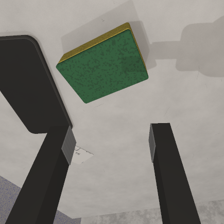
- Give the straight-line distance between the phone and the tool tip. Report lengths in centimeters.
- 17.8 cm
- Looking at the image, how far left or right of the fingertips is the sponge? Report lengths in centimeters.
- left by 1.3 cm
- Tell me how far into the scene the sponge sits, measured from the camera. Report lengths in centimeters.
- 17.5 cm
